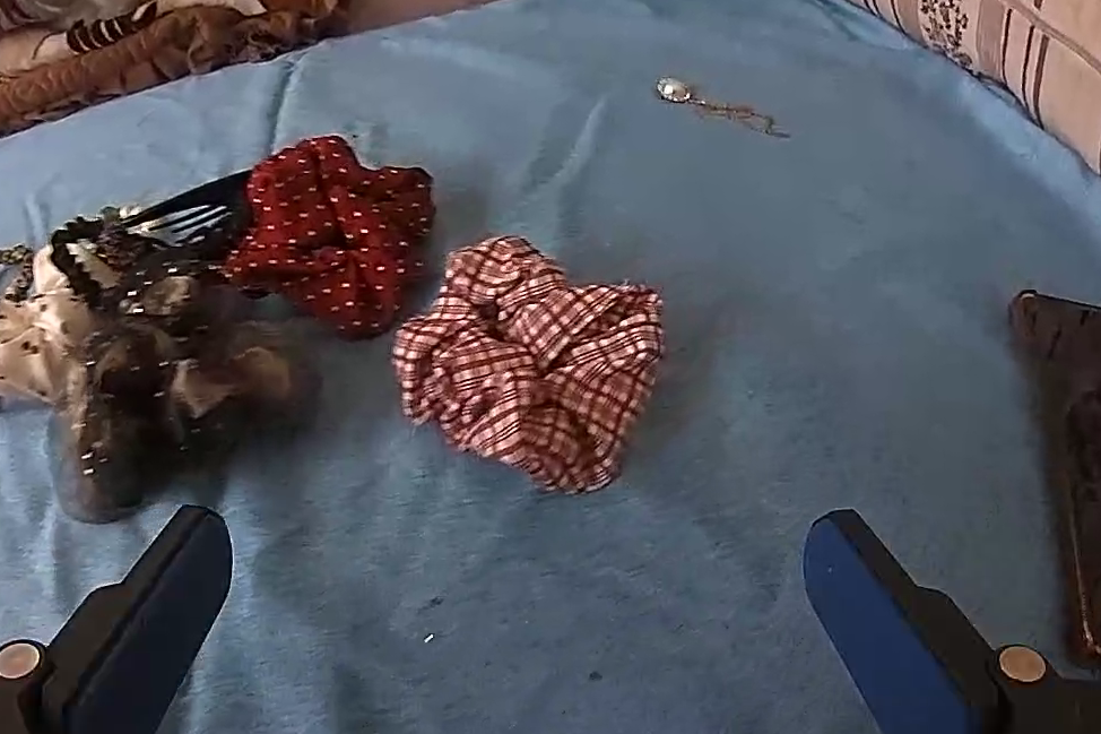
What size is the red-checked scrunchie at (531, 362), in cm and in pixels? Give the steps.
True size ~ 7.8 cm
Edge pixels: (424, 312), (643, 408)
Size in pixels = sqrt((643 - 424)**2 + (408 - 312)**2) = 239 px
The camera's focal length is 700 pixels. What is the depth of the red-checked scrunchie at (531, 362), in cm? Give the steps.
Depth = focal length * true size / size in pixels = 700 * 7.8 / 239 = 22.8 cm
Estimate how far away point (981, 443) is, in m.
0.195
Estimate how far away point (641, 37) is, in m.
0.461
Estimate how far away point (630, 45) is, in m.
0.453
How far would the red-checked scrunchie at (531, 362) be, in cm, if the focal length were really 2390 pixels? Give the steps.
Depth = focal length * true size / size in pixels = 2390 * 7.8 / 239 = 78.0 cm
